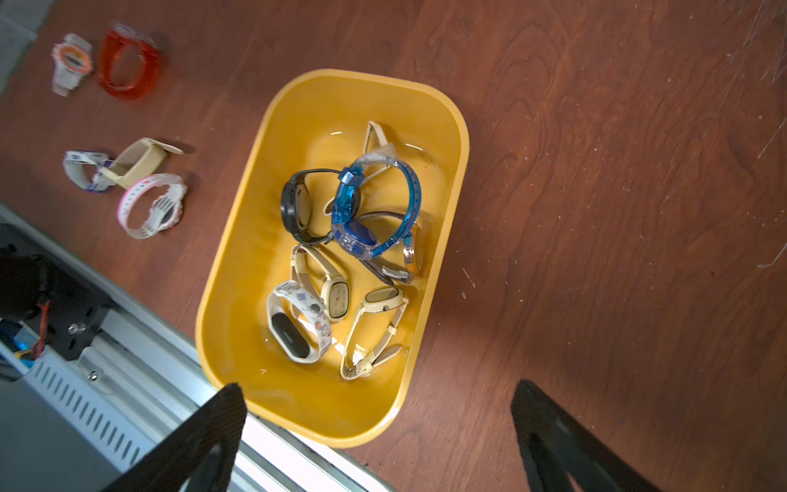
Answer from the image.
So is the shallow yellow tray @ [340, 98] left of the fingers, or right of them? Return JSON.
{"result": "left"}

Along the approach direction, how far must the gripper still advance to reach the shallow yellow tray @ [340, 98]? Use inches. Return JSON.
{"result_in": 7.9}

